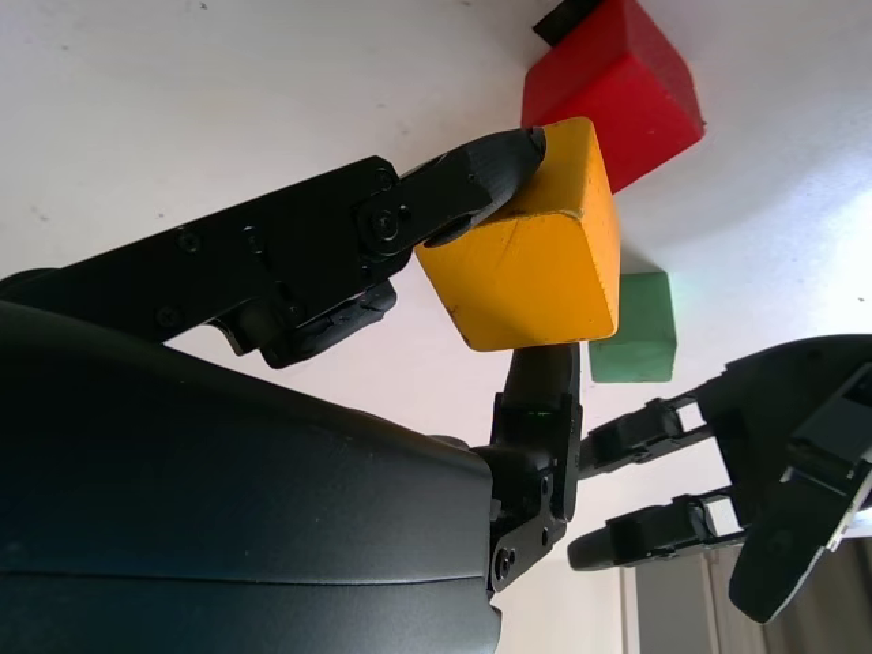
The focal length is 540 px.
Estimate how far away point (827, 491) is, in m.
0.187
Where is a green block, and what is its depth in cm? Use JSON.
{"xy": [636, 354], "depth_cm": 29.6}
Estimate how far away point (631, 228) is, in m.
0.284
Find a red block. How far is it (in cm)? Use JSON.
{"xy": [616, 74], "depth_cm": 17.3}
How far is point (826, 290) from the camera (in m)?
0.294
